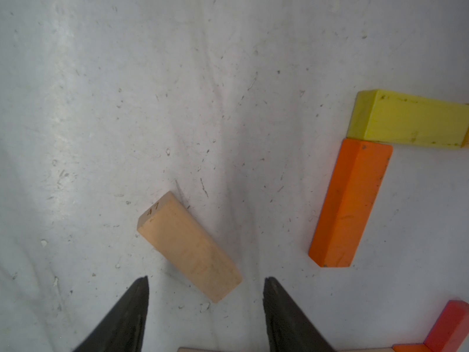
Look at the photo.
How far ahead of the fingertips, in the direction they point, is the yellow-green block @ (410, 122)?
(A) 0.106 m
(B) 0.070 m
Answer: B
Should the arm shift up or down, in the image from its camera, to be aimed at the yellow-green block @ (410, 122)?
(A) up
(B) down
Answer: A
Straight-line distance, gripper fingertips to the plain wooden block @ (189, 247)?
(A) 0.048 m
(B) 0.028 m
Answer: B
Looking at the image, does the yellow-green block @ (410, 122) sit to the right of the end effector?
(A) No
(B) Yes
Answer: B
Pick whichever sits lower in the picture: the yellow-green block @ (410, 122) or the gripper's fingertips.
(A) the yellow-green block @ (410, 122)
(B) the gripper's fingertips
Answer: B
